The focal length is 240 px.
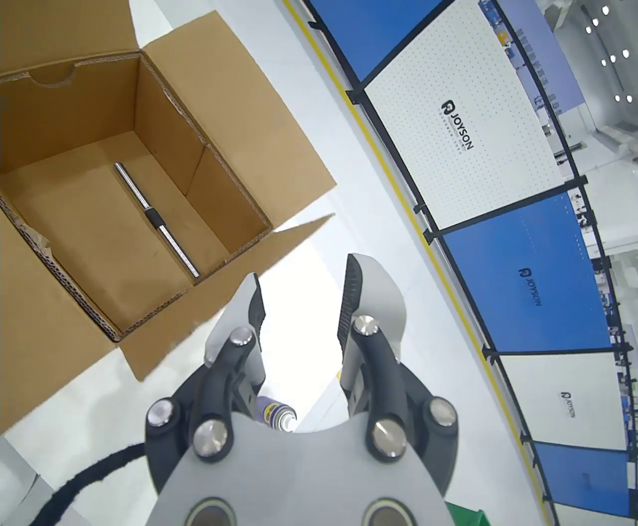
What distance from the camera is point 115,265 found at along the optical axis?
1.155ft

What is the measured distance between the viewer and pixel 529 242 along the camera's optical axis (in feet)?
5.942

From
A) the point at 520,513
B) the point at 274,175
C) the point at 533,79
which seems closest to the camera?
the point at 274,175

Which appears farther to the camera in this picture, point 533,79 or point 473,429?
point 473,429

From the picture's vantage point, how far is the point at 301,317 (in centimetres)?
53.4

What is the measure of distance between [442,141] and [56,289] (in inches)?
89.45

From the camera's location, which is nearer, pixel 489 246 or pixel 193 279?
pixel 193 279

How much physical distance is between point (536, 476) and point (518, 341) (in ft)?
6.688

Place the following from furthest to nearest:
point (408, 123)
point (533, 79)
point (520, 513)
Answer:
point (520, 513) > point (408, 123) > point (533, 79)

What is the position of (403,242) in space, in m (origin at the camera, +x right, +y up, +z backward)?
(0.782, 0.193, -2.044)

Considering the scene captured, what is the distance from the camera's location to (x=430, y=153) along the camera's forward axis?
1.906 m

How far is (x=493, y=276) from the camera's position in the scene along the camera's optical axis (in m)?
2.121

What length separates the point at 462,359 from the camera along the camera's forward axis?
2181 mm

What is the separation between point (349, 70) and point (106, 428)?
2736 mm

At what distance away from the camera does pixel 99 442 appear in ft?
1.003

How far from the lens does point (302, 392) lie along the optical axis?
49.8 centimetres

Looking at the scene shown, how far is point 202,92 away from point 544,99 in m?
2.090

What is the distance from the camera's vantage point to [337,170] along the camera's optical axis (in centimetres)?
176.3

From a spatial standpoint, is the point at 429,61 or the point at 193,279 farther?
the point at 429,61

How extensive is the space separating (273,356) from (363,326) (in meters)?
0.433

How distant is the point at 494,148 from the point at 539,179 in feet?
1.207

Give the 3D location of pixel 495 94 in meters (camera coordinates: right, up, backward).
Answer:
(1.227, 1.158, -1.463)

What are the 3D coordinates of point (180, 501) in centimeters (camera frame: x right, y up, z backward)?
(-2.7, -4.9, -4.8)
